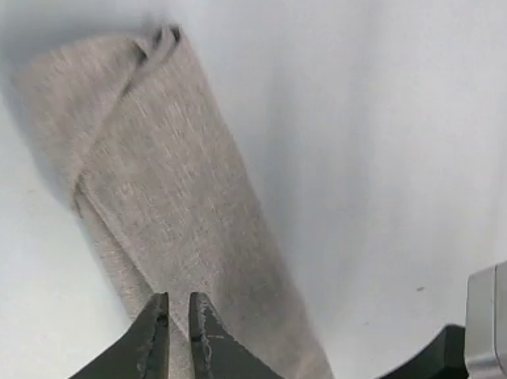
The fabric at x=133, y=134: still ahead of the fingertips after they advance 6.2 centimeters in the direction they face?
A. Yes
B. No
A
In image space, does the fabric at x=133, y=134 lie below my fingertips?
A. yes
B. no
B
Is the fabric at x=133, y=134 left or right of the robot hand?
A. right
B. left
B
